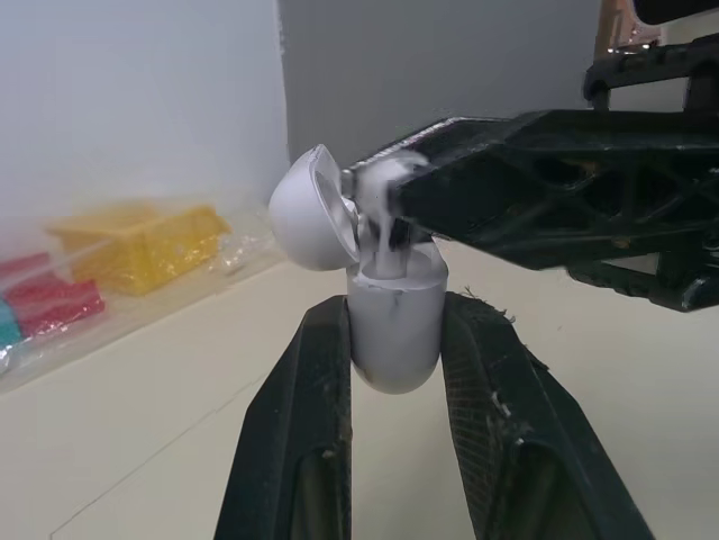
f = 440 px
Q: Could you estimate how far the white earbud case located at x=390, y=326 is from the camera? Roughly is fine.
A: Approximately 8 cm.
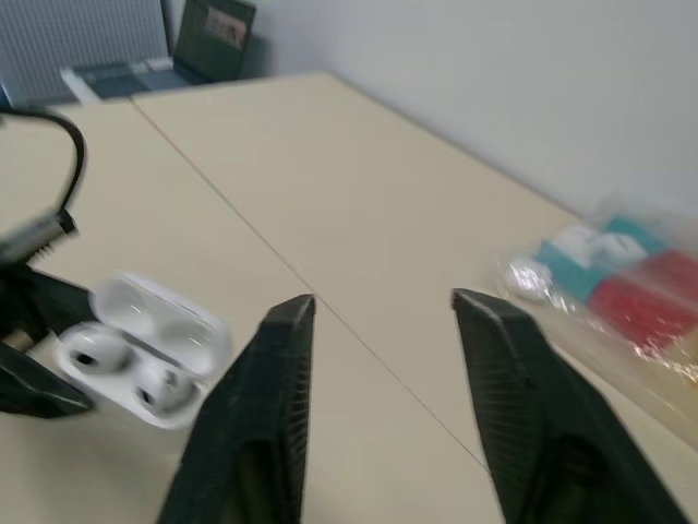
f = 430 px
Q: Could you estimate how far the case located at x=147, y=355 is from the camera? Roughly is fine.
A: Approximately 14 cm.
